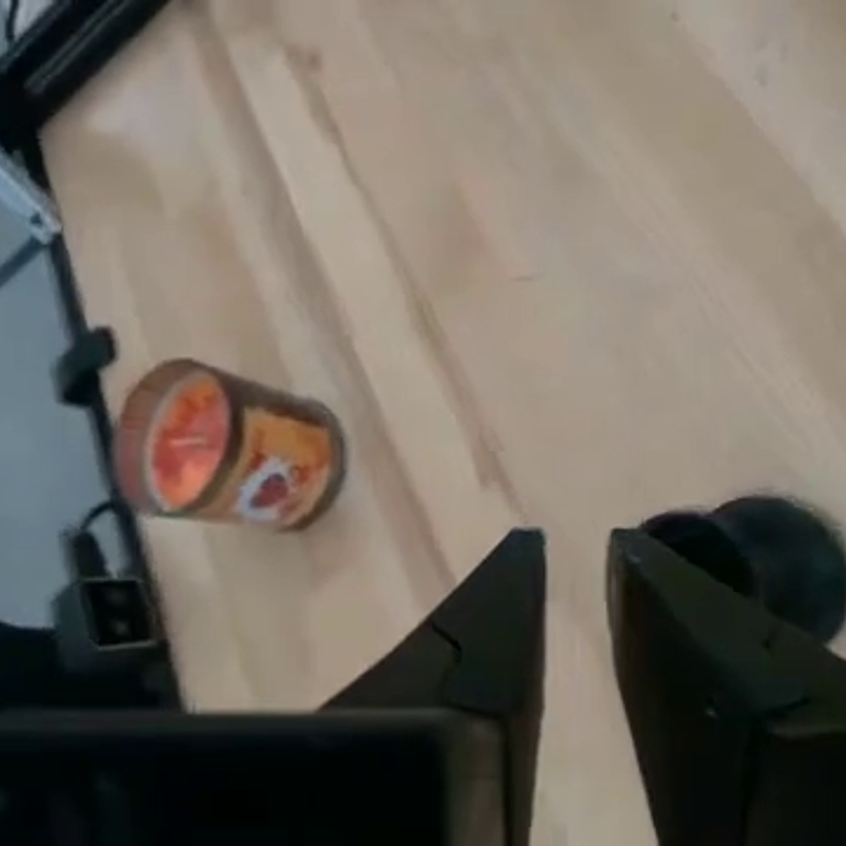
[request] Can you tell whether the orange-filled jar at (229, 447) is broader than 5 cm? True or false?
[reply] True
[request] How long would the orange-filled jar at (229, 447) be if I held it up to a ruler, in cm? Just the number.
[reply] 11.2
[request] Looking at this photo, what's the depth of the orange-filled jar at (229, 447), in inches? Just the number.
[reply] 13.6
